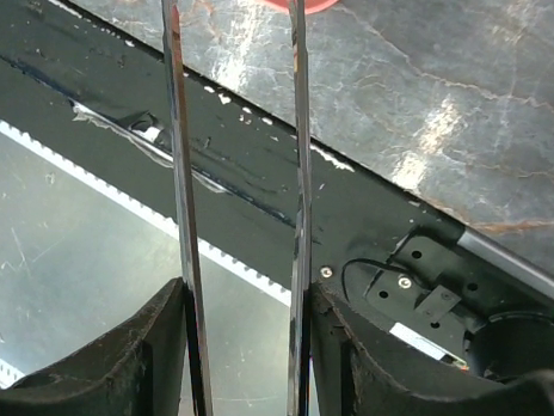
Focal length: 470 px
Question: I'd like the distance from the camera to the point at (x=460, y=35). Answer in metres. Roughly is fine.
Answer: 0.25 m

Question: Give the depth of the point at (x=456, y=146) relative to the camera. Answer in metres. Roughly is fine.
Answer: 0.27 m

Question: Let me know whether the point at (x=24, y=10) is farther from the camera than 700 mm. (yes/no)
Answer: No

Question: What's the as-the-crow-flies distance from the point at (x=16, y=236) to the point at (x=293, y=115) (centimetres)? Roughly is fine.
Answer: 31 cm

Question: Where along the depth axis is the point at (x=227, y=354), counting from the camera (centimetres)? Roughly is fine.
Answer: 42 cm

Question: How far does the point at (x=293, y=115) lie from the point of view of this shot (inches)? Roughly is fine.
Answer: 12 in

